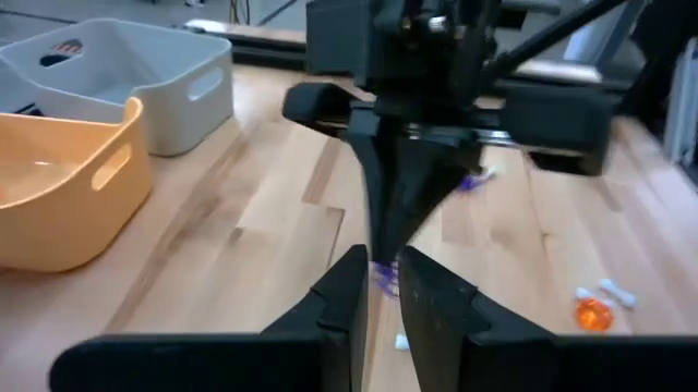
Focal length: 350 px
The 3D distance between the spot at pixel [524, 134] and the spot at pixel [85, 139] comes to 360 mm.
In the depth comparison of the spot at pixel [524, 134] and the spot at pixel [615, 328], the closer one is the spot at pixel [524, 134].
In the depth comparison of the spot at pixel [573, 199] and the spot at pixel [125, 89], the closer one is the spot at pixel [573, 199].
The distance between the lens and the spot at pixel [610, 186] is 373 mm.
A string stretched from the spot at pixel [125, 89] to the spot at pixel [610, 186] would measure 593 mm.
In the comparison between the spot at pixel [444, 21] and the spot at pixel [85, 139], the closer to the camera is the spot at pixel [444, 21].
